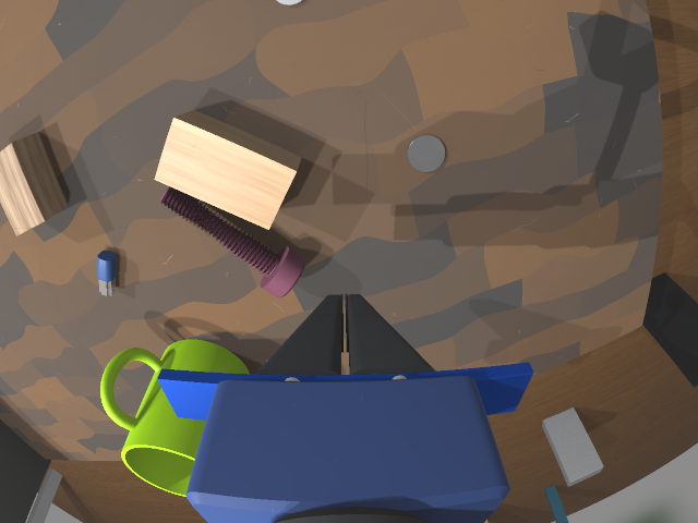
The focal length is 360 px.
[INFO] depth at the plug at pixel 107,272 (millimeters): 218
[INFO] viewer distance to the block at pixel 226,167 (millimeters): 172
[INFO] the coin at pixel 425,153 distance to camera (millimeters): 200
